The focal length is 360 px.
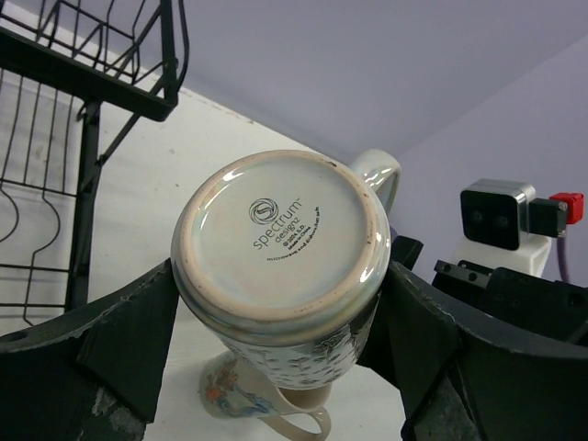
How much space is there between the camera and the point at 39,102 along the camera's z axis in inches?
16.84

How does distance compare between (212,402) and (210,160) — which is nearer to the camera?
(212,402)

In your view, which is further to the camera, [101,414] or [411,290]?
[411,290]

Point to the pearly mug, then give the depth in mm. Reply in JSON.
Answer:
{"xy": [280, 241], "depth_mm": 131}

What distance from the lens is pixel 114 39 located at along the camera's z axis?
1.899 ft

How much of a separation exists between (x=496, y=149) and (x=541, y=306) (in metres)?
0.808

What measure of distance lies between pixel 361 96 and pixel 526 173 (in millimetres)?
424

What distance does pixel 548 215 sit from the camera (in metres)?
0.222

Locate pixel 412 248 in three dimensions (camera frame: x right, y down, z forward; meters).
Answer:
(0.082, 0.018, 0.260)

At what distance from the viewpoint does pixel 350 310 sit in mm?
119

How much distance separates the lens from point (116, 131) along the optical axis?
492 millimetres

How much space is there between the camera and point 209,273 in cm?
12.5

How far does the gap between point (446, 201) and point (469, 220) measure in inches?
29.38

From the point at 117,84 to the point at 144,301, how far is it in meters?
0.181

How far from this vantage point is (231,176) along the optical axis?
0.481ft

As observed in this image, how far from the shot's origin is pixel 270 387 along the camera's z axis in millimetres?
335

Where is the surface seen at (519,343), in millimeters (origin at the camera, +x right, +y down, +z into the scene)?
(44, 24, 72)

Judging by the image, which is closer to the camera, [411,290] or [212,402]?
[411,290]
